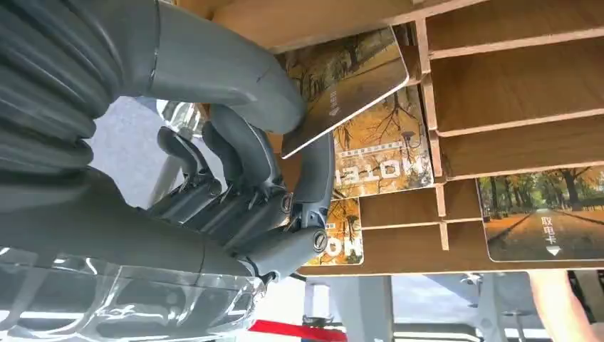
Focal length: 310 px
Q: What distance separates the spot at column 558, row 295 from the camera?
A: 50.6cm
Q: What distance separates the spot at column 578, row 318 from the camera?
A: 52.7cm
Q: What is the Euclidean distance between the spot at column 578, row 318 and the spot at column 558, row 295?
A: 7.2cm
